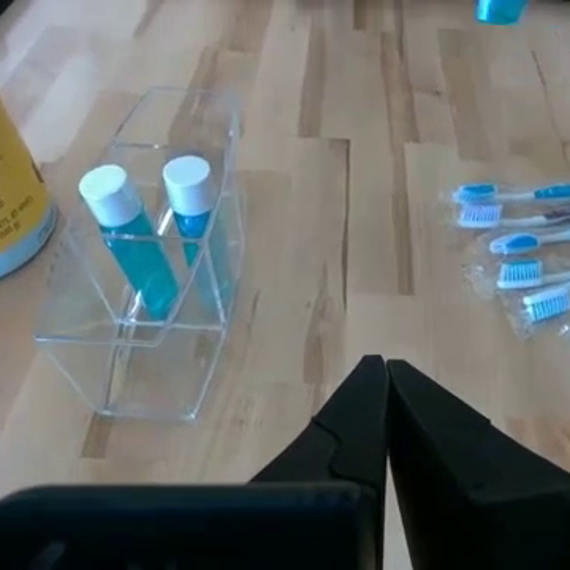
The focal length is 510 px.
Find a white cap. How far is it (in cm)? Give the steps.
Location: (110, 195)
Edge pixels: (95, 169), (126, 223)
Span in the image = √((126 - 95)² + (223 - 169)²) = 62 px
Actual span ≈ 2.8 cm
Distance = focal length × actual span / span in the image = 510 × 2.8 / 62 = 23.0 cm
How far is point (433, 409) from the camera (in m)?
0.080
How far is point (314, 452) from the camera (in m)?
0.066
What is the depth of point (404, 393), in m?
0.088
